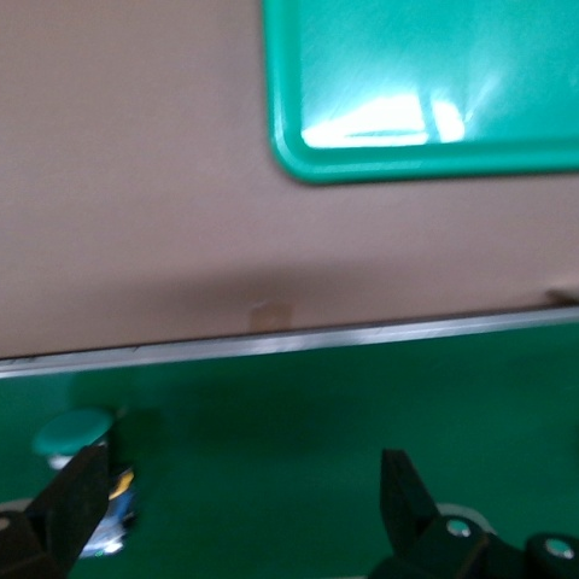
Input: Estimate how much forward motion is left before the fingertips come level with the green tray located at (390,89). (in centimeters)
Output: 15.4 cm
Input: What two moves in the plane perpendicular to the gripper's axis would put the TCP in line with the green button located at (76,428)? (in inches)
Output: Left: 4.1 in / down: 1.2 in
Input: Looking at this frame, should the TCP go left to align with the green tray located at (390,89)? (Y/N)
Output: N
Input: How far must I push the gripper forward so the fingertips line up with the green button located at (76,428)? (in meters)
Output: 0.098 m
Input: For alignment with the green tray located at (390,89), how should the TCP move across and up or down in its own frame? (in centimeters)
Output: Right: 8.3 cm / up: 17.2 cm
